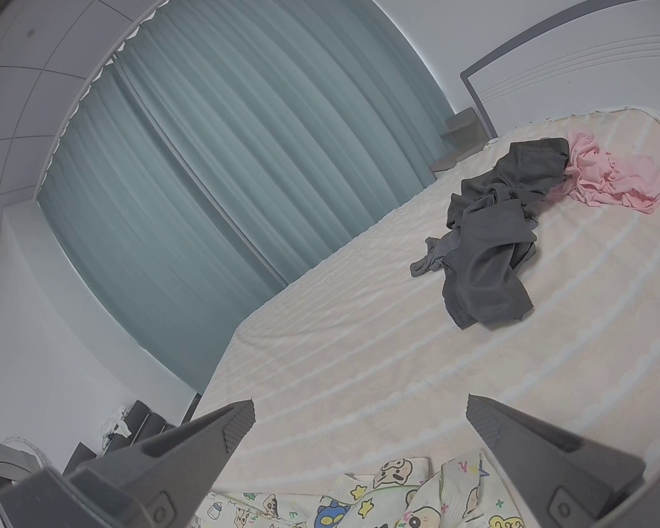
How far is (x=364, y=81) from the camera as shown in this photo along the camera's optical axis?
126.0cm

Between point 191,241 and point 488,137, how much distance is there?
210.1 cm

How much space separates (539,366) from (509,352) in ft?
0.148

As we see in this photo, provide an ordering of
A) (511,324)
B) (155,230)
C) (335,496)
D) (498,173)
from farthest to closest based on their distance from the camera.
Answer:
1. (155,230)
2. (498,173)
3. (511,324)
4. (335,496)

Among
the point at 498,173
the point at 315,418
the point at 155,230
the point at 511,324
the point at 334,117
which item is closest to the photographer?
the point at 511,324

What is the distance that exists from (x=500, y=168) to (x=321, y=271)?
87.6 cm

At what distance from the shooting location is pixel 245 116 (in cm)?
130.2

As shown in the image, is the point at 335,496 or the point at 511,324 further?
the point at 511,324

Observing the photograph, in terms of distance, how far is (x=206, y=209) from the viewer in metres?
1.487

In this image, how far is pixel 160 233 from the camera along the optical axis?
5.024 feet

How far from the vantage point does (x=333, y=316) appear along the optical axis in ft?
2.121

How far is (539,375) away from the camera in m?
0.173

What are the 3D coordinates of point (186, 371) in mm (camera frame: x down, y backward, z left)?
(1053, -1981, 1504)

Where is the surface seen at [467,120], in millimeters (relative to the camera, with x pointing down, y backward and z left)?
(-931, -1151, -833)

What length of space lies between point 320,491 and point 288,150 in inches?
62.01

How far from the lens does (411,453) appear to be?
0.673 ft

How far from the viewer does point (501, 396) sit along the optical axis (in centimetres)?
18.8

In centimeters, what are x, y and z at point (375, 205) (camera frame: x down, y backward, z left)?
(-40.2, -150.8, -30.0)

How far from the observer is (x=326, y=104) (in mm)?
1295

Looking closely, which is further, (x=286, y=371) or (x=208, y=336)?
(x=208, y=336)

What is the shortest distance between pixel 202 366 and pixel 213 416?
2.445 metres

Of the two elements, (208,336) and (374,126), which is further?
(208,336)

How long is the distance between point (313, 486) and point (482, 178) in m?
0.710
